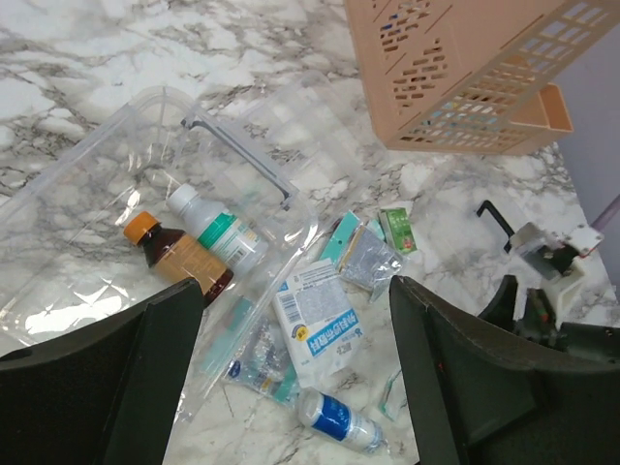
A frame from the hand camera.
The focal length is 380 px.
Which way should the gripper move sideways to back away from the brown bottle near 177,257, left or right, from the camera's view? Right.
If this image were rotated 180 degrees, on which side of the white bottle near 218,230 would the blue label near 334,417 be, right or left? Left.
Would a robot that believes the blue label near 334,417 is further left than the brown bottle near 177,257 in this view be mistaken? Yes.
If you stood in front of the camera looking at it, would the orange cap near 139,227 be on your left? No.
